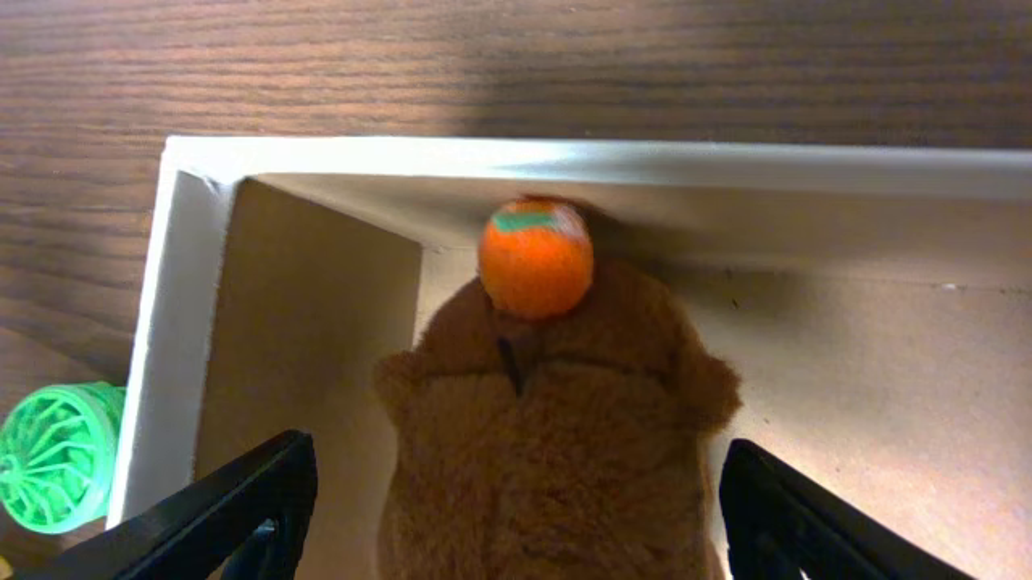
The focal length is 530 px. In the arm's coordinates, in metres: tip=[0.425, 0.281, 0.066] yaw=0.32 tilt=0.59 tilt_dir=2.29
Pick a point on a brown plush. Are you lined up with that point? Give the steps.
Brown plush: pixel (550, 485)
Going straight down, the gripper lands at: (510, 479)
Gap right in the picture ≈ 0.009 m
Gap up in the picture ≈ 0.001 m
Picture right, in the arm's axes = (cos(yaw), sin(yaw)) = (cos(0.32), sin(0.32)) = (0.949, 0.315)
Picture up, in the arm's axes = (-sin(yaw), cos(yaw)) = (-0.315, 0.949)
Move = gap right × picture right + gap up × picture up = 0.009 × (0.949, 0.315) + 0.001 × (-0.315, 0.949) = (0.008, 0.004) m
Goal = tip + move = (0.425, 0.281) + (0.008, 0.004) = (0.433, 0.285) m
Length of the move = √(0.008² + 0.004²) = 0.009 m
Lined up (within 0.02 m)? 0.009 < 0.02, so yes
